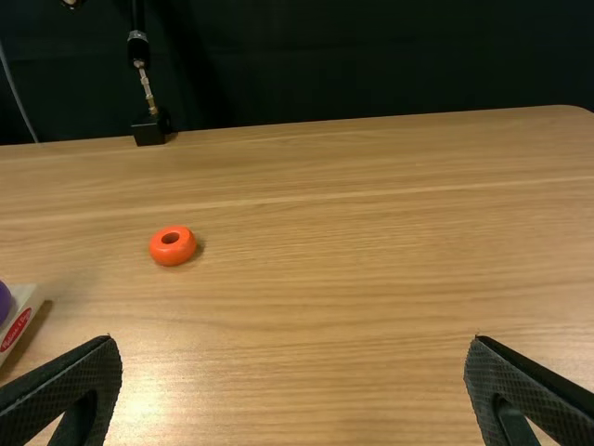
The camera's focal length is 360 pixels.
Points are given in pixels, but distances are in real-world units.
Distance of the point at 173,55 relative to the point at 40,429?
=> That's roughly 703mm.
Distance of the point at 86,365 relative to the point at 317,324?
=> That's roughly 210mm.
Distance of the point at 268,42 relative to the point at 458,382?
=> That's roughly 604mm.
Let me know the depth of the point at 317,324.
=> About 275mm from the camera.
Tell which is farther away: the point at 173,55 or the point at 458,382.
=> It would be the point at 173,55.
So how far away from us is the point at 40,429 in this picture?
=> The camera is 68mm from the point at 40,429.
